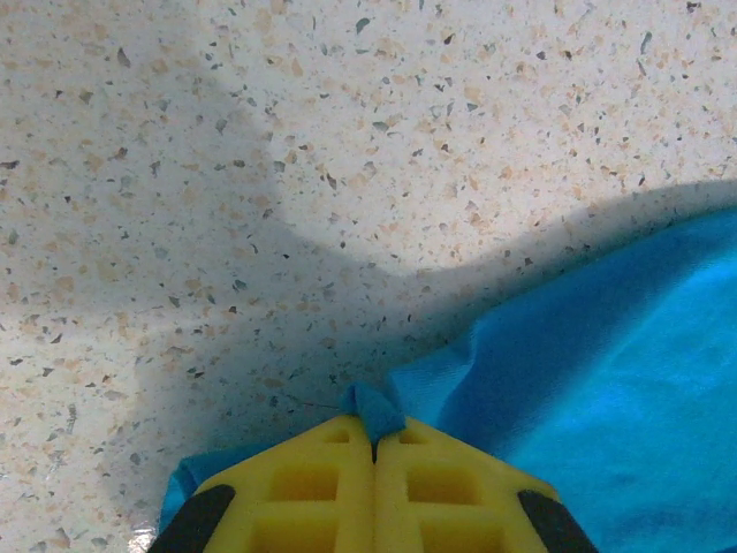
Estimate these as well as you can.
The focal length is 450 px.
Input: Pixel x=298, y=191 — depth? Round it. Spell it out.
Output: Twelve centimetres.
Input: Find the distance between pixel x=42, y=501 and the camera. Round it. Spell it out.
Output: Twelve centimetres.
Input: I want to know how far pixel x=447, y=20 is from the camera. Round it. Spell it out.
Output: Twelve centimetres.
